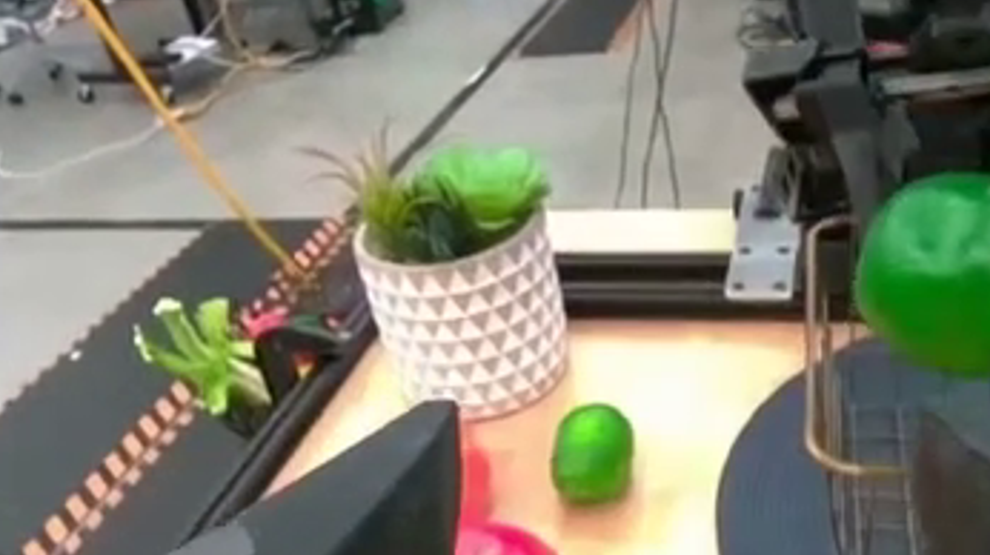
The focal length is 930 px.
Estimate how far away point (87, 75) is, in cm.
467.8
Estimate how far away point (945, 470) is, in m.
0.097
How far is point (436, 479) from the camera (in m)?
0.094
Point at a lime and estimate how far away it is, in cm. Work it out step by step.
Location: (596, 441)
Endpoints: (593, 404), (593, 502)
Apparent size = 502 - 404 = 98 px
True size: about 5.7 cm
Depth = focal length * true size / apparent size = 930 * 5.7 / 98 = 54.1 cm
